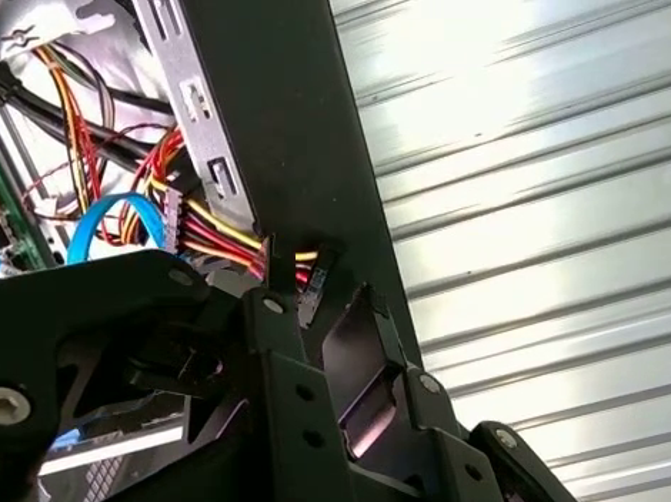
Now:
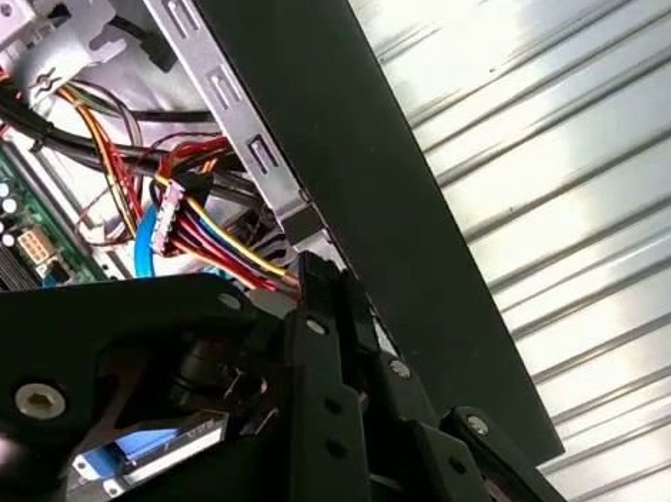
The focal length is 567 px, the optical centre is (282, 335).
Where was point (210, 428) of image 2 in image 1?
[117, 440]
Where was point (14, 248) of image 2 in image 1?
out of view
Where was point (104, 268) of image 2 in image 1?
[50, 242]
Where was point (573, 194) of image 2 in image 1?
[531, 271]
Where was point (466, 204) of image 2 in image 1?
[424, 258]
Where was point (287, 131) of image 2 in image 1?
[252, 162]
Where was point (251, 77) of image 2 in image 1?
[226, 98]
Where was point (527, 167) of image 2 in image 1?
[493, 236]
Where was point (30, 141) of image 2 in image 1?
out of view
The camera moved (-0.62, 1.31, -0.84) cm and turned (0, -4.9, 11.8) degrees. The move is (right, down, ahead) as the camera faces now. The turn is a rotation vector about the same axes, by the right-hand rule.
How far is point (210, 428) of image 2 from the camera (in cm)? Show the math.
Same point in image 1: (117, 440)
Lens distortion: small
Without the rotation = (117, 440) rotated by (0, 4.9, -11.8) degrees = (192, 464)
Shift in y = 464 - 428 = 36 px
Pixels from centre = 464 - 335 = 129 px
Depth = (focal length × move down - pixels from centre × move ahead) / shift = (567 × 1.31 - 129 × (-0.84)) / 36 = (742.77 - (-108.36)) / 36 = 851.13 / 36 = 23.6 cm
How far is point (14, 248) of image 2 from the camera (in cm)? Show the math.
Same point in image 1: out of view, so can't triangulate
Estimated depth ≈ 33.7 cm
